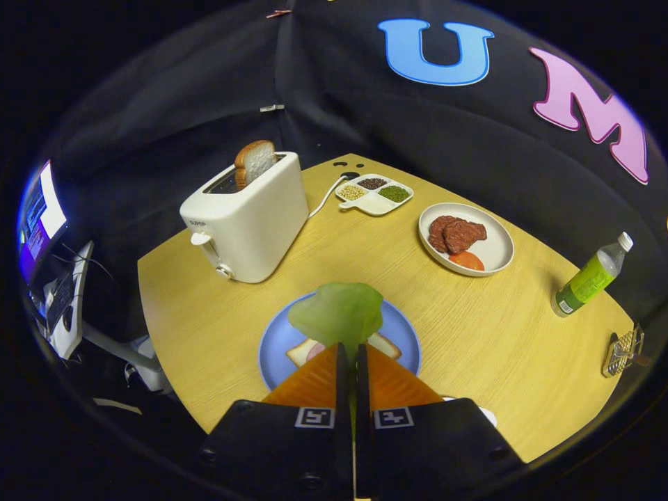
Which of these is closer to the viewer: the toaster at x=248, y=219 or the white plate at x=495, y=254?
the toaster
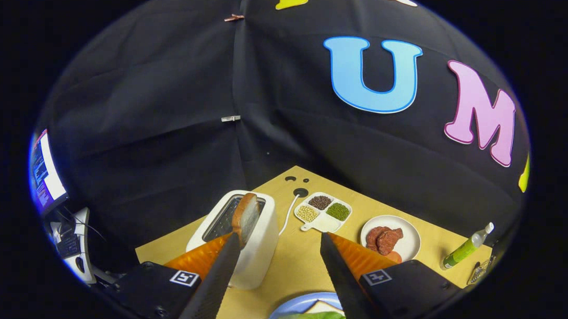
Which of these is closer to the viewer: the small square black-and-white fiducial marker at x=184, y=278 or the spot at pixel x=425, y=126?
the small square black-and-white fiducial marker at x=184, y=278
